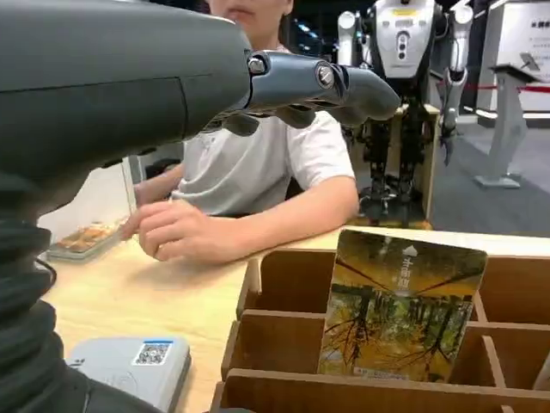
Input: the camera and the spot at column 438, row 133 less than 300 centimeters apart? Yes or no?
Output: Yes
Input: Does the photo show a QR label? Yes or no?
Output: Yes
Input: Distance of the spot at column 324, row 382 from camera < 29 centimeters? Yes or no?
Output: Yes
